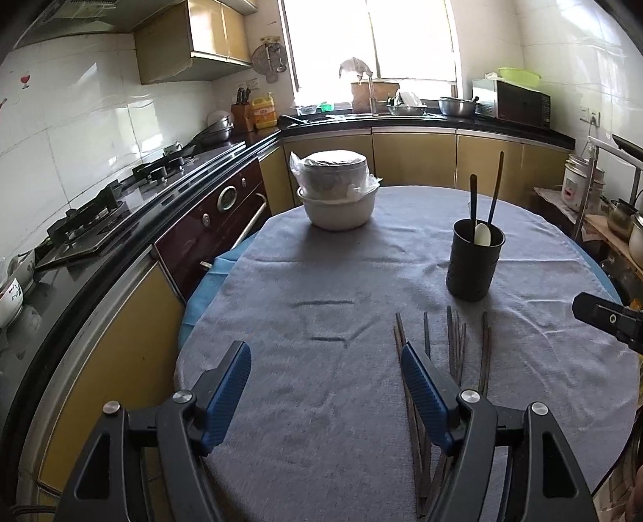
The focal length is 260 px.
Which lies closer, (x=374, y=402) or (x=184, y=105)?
(x=374, y=402)

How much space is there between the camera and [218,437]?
66mm

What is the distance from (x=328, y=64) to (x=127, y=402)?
1934 millimetres

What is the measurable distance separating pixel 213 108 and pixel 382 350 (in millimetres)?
1852

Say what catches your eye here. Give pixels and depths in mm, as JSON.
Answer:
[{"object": "holder", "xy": [475, 262], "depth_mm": 309}, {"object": "chopsticks", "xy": [456, 347], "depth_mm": 287}]

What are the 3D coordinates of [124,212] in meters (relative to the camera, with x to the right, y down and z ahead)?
(-0.417, -0.111, 0.428)

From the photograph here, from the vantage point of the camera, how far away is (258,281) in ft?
1.500

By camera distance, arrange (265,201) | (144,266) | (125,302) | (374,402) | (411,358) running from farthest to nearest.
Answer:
(265,201), (144,266), (125,302), (374,402), (411,358)

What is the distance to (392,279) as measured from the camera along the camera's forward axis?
0.414 meters

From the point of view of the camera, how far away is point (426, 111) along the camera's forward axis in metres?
1.409

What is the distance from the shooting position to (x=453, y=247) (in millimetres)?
336

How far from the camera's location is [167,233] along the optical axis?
41.1cm

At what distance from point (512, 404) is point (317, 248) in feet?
1.417

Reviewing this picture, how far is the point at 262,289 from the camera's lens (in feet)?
1.439

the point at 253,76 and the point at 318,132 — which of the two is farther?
the point at 253,76

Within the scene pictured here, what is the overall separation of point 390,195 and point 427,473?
0.660m

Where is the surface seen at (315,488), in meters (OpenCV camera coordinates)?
(-0.006, 0.217, 0.178)

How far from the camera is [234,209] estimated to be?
0.676 metres
